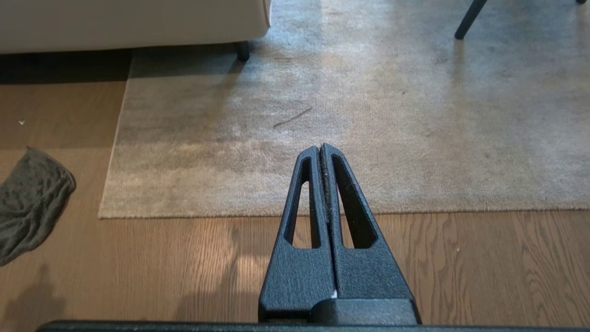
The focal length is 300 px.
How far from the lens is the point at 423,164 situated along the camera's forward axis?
72.4cm

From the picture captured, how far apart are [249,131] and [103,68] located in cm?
50.8

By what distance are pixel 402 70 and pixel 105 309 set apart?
94.6cm

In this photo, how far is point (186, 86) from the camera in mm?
833

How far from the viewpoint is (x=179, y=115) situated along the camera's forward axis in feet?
2.64

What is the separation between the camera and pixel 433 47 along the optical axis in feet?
2.74

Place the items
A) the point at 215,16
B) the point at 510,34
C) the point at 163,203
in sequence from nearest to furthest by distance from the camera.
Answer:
the point at 215,16, the point at 163,203, the point at 510,34

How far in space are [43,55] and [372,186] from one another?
106.4 centimetres

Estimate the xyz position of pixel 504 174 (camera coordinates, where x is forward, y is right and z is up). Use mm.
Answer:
(709, 502, -15)

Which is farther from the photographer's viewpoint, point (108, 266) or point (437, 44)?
point (437, 44)

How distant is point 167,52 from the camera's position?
875mm

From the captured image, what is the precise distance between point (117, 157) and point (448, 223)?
0.84 meters

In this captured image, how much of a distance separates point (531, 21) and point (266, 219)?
93.6 cm

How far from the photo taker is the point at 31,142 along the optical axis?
0.81 meters

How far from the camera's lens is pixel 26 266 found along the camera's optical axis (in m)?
0.71

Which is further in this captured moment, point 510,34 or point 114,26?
point 510,34

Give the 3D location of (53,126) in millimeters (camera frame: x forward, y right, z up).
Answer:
(827, -685, 120)

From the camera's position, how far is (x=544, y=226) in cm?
67.5

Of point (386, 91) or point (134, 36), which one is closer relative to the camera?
point (134, 36)

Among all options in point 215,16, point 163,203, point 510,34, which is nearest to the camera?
point 215,16

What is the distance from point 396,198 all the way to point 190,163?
0.52 meters

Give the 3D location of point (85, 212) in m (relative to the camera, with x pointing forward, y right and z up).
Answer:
(0.740, -0.530, -0.111)

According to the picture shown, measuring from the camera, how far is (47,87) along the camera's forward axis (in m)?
0.87
